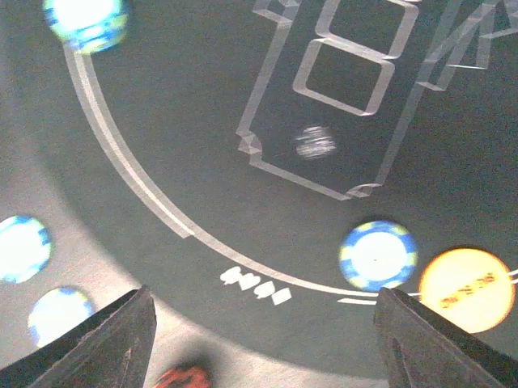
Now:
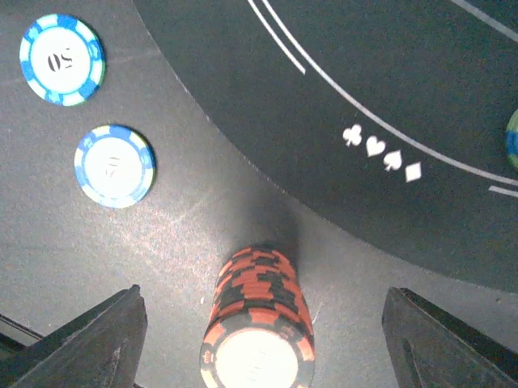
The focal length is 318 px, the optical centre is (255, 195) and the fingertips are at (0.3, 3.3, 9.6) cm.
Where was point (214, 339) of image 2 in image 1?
out of view
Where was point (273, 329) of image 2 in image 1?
out of view
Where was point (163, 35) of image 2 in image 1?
[87, 219]
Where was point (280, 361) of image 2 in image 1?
out of view
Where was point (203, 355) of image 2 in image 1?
out of view
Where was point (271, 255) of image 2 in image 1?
[189, 373]
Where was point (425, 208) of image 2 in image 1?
[298, 322]
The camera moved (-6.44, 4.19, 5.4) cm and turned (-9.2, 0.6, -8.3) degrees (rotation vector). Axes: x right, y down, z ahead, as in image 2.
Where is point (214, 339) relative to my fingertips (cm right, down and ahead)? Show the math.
In image 1: out of view, so can't triangulate
Depth by eye ≈ 10.8 cm
Right of the camera = (x − centre x) × depth ÷ focal length = (214 − 255) × 10.8 ÷ 318 = -1.4 cm
Down from the camera = (y − centre y) × depth ÷ focal length = (339 − 195) × 10.8 ÷ 318 = 4.9 cm
Offset = (right, down, depth) − fingertips = (-1.4, 4.9, 10.8) − (0.3, 3.3, 9.6) = (-1.7, 1.6, 1.2) cm
Is that point where the fingertips would close? no
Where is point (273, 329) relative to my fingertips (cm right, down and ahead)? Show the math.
In image 1: out of view, so can't triangulate
Depth by eye ≈ 10.5 cm
Right of the camera = (x − centre x) × depth ÷ focal length = (273 − 255) × 10.5 ÷ 318 = 0.6 cm
Down from the camera = (y − centre y) × depth ÷ focal length = (329 − 195) × 10.5 ÷ 318 = 4.4 cm
Offset = (right, down, depth) − fingertips = (0.6, 4.4, 10.5) − (0.3, 3.3, 9.6) = (0.3, 1.1, 0.9) cm
Is that point where the fingertips would close? maybe
